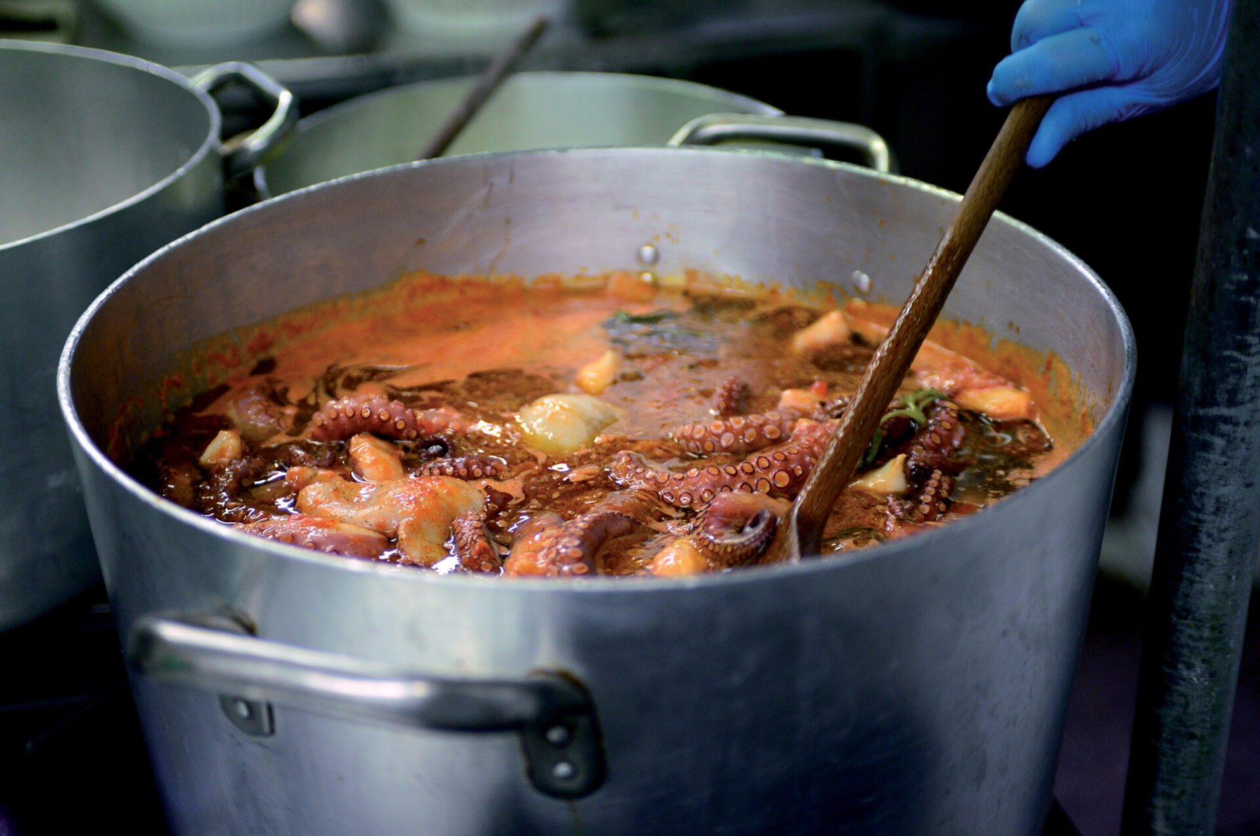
In real life, the pot rim at column 601, row 586 is about 420 millimeters long.
In real life, the pot handle at column 373, row 694 is about 185 millimeters long.
The z-distance from the camera to the pot handle at column 373, row 694 is 605 millimeters.
The distance from the camera to the large stainless steel pot at column 493, row 125 is 1425 millimeters.
In camera coordinates, the wooden spoon at column 907, row 338 has a depth of 829 millimeters.
